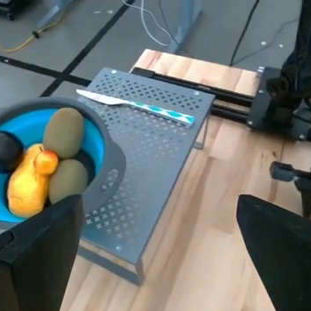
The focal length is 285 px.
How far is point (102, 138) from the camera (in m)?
0.364
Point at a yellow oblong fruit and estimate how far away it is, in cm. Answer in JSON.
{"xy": [27, 189], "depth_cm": 35.8}
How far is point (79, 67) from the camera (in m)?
2.165
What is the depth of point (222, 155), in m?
0.611
